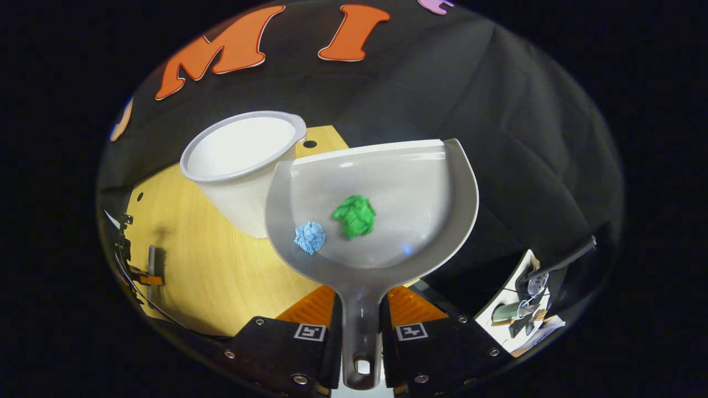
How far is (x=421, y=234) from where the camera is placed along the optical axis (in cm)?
15.9

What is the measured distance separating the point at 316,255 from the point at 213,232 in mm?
379

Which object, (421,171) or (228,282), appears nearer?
(421,171)

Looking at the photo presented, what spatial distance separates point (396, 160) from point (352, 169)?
0.157 ft

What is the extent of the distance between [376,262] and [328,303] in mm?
70

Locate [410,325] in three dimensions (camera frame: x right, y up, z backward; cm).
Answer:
(2.7, -6.9, -6.5)

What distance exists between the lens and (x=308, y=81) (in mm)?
377

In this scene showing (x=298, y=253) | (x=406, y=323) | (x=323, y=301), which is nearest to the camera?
(x=406, y=323)

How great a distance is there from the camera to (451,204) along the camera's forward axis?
15.6cm

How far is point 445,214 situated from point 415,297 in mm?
95

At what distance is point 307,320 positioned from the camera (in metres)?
0.077

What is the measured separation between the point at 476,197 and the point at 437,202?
4.4 cm

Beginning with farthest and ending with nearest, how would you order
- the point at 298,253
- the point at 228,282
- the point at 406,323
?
the point at 228,282, the point at 298,253, the point at 406,323

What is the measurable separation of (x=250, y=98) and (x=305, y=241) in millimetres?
477

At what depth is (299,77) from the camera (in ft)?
1.154

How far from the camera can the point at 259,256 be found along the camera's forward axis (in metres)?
0.342

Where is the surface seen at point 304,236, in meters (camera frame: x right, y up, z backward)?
(-0.051, -0.038, -0.170)

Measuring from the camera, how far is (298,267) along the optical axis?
0.132 meters

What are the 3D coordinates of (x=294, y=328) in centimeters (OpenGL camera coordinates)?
(-3.0, -7.0, -6.3)

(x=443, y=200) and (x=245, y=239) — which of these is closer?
(x=443, y=200)

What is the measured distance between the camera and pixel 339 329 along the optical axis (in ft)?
0.236

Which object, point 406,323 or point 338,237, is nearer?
point 406,323

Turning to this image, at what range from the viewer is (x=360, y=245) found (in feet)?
0.550
